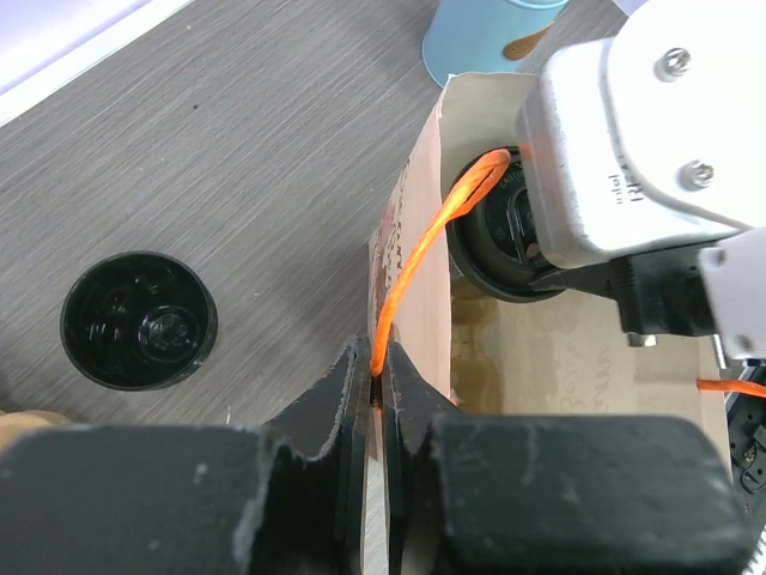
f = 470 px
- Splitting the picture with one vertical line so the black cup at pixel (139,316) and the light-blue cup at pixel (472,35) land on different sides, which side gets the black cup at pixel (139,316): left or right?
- Left
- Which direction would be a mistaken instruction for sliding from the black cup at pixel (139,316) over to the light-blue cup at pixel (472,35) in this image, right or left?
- Left
